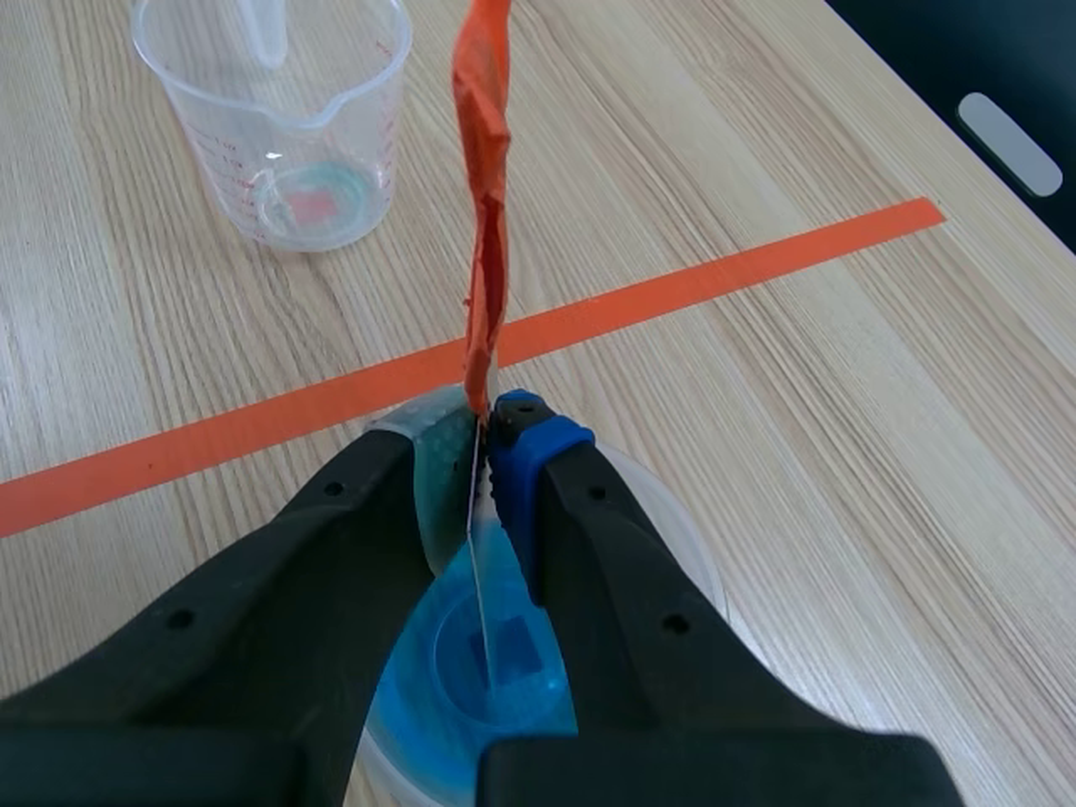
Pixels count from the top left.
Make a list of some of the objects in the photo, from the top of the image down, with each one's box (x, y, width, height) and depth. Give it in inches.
clear plastic measuring cup: [133, 0, 279, 251], 12.9 in
orange tape strip: [0, 198, 945, 340], 9.0 in

